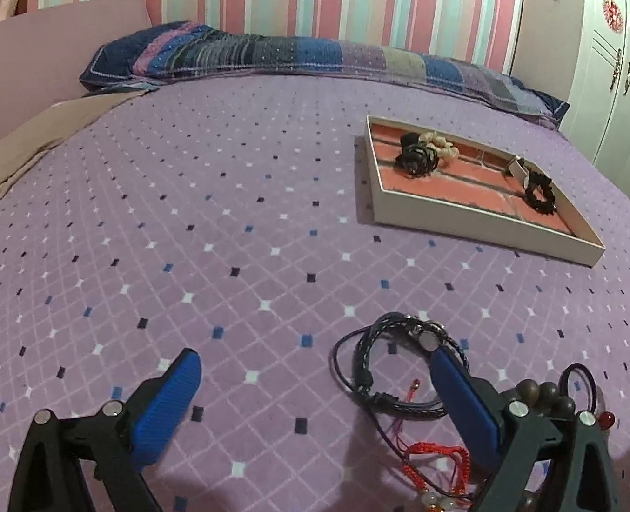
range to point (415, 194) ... 0.301m.
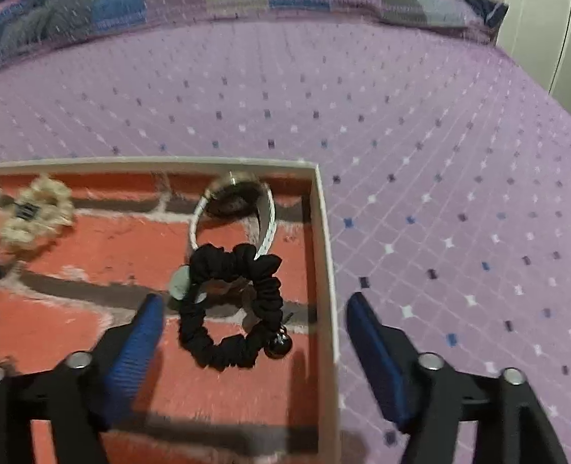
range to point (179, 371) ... 0.155m.
